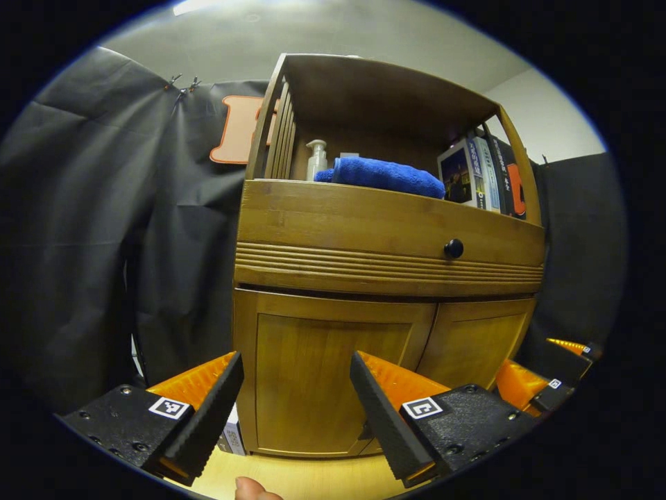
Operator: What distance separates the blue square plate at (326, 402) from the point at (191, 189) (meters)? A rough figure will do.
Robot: not found
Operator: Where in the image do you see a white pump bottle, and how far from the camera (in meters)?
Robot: (316, 160), 0.49 m
